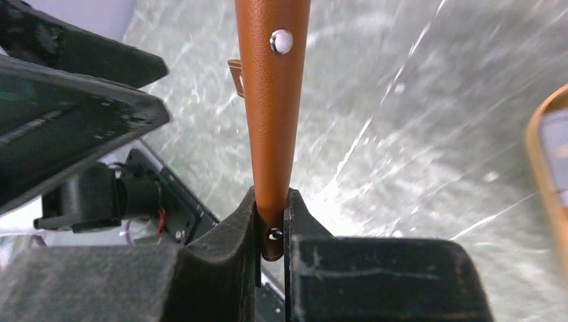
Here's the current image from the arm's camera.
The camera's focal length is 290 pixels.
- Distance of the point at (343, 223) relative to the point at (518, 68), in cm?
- 20.6 centimetres
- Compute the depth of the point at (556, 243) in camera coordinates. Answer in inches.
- 8.6 inches
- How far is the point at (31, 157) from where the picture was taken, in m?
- 0.119 metres
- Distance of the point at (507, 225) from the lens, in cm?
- 23.5 centimetres
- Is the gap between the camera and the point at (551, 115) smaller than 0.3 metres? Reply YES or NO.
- YES
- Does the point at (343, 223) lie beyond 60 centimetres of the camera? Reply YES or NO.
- NO
